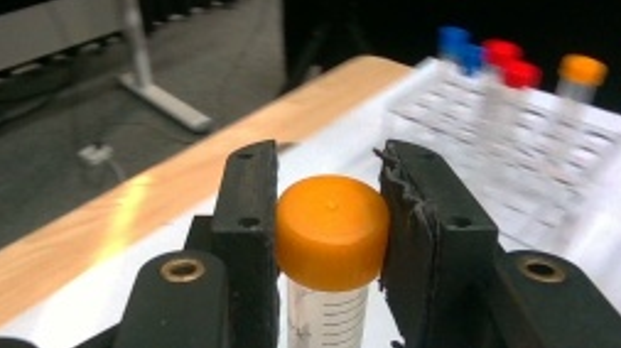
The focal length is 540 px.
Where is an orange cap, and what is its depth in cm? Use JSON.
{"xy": [330, 231], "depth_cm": 9.1}
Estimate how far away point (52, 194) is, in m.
1.482
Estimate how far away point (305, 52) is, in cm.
161.7
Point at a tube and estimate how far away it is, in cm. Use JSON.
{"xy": [325, 329], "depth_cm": 9.8}
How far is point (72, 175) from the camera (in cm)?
155.6
